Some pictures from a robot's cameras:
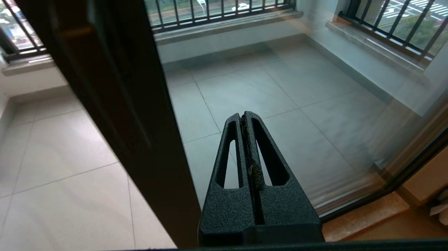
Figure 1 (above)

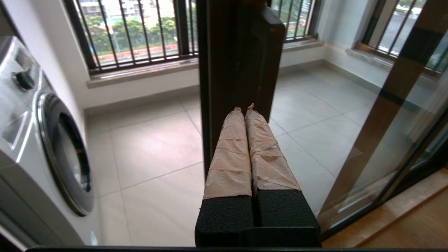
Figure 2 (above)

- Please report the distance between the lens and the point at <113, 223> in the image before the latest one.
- 1092 mm
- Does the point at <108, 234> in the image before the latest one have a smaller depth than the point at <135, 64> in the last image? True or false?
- true
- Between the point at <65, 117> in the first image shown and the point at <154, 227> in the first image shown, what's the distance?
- 1094 mm
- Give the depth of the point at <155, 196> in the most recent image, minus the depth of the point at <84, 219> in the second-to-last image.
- 228 mm
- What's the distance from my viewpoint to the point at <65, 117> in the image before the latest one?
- 1576 mm
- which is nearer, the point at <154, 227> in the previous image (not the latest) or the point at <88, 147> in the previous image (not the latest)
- the point at <154, 227> in the previous image (not the latest)
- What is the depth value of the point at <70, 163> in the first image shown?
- 1321 mm
